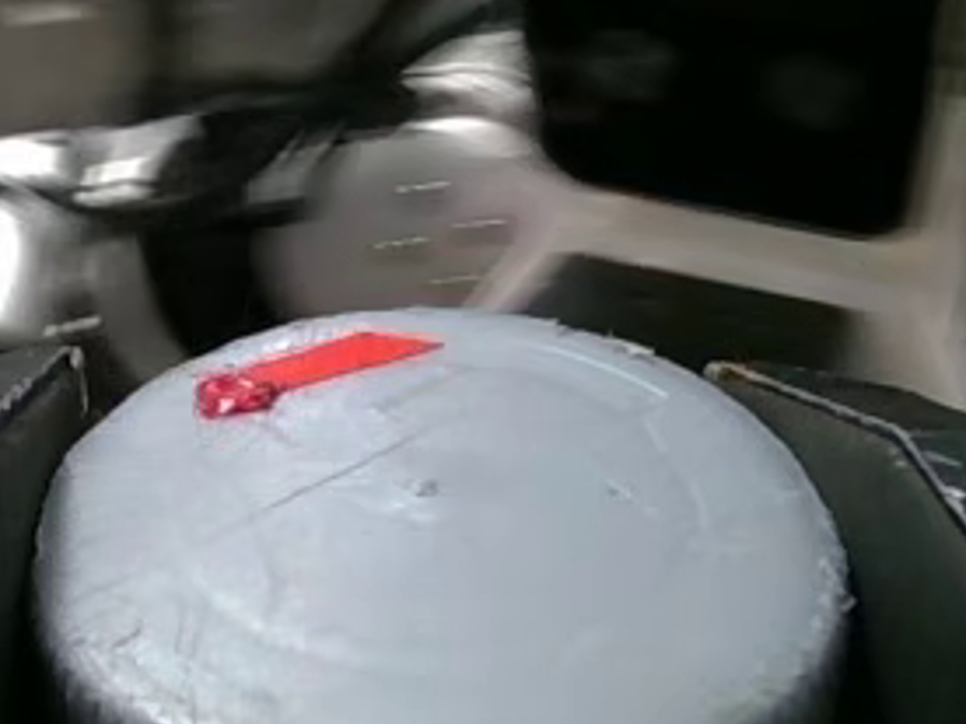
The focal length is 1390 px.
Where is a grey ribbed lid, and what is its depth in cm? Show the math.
Position in the image: (449, 648)
Edge pixels: (40, 626), (838, 626)
Span in pixels = 838 - 40 = 798 px
Real span ≈ 4.0 cm
Depth = focal length × real span / span in pixels = 1390 × 4.0 / 798 = 7.0 cm
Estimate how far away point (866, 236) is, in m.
0.14
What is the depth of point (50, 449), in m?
0.08
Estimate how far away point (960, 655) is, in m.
0.07
